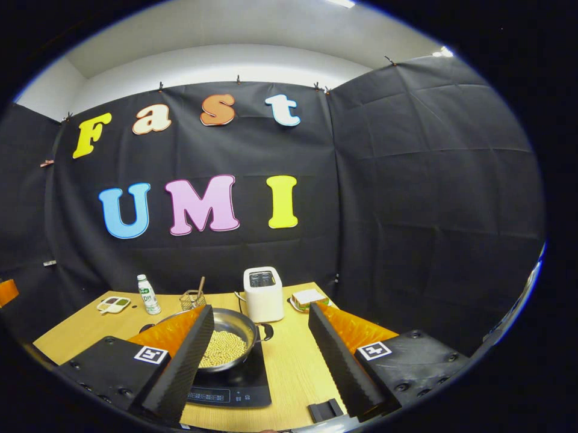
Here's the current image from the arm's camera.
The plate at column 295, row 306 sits 0.680 m from the camera.
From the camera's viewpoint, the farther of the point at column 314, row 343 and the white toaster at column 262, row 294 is the white toaster at column 262, row 294.
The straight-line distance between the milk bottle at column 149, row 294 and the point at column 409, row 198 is 1.279 m.
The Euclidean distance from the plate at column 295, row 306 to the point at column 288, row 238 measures 0.494 m.
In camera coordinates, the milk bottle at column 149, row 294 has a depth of 0.565 m.
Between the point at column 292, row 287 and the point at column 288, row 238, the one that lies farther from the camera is the point at column 288, row 238.
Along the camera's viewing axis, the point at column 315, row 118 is 1.168 m out.
